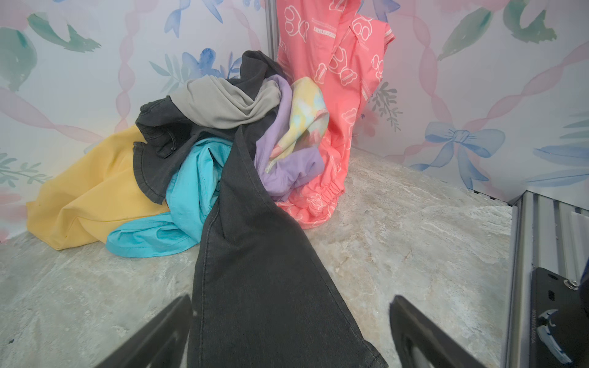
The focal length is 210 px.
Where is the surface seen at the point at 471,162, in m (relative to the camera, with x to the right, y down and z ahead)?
(0.425, -0.056, 0.483)

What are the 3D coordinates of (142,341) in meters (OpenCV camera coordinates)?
(-0.046, 0.045, 0.064)

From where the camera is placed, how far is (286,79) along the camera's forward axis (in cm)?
36.6

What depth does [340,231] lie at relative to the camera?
15.00 inches

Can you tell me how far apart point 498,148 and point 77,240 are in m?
0.829

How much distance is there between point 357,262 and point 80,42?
0.627 meters

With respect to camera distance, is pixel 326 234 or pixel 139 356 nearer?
pixel 139 356

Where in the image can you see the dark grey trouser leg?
(264, 270)

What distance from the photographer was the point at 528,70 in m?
0.360

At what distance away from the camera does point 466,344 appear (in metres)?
0.255

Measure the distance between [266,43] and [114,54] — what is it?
42.4 cm

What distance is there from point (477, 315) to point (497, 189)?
1.098ft

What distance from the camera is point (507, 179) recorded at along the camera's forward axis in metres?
0.451

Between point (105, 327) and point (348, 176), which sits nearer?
point (105, 327)

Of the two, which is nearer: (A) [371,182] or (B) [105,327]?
(B) [105,327]

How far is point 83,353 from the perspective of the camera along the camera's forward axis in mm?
258

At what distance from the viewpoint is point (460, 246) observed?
352mm

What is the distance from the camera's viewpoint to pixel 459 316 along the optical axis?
27.7 centimetres
